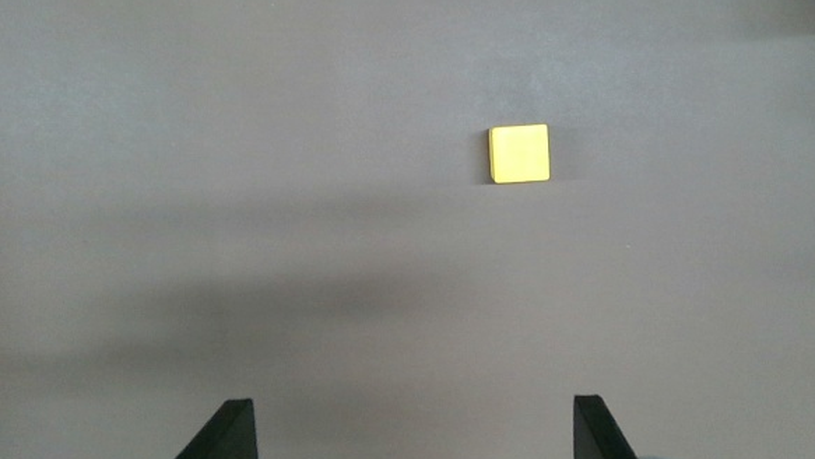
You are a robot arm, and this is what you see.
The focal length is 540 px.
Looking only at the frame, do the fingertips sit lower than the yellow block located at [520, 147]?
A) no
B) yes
B)
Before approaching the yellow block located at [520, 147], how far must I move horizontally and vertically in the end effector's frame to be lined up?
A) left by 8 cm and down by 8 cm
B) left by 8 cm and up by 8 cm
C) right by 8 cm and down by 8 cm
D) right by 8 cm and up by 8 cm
D)
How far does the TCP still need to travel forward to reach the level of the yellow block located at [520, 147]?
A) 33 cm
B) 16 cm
A)
